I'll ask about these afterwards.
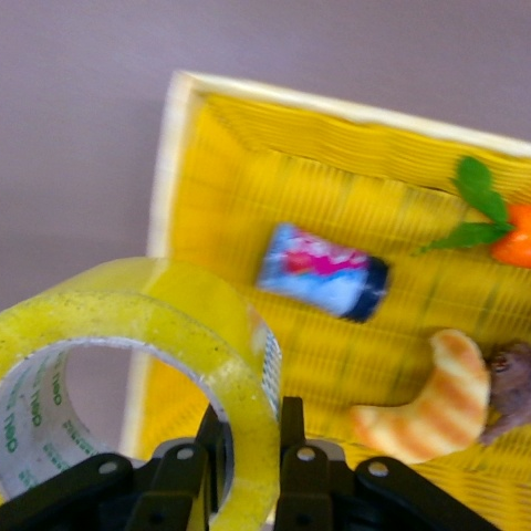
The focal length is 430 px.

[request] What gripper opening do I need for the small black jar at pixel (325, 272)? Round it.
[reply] approximately 4 centimetres
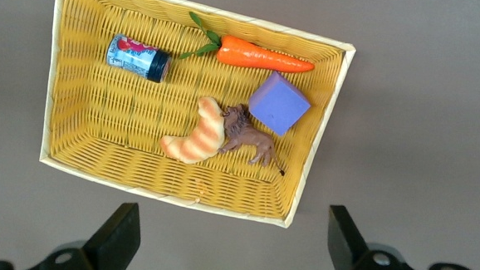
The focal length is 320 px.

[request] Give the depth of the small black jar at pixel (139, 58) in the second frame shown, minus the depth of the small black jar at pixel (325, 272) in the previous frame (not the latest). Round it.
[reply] 17 centimetres
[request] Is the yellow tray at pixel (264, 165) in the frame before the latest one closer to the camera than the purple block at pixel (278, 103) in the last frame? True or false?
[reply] true
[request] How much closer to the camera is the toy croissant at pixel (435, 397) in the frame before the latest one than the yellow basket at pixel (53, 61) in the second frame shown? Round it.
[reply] 11 centimetres
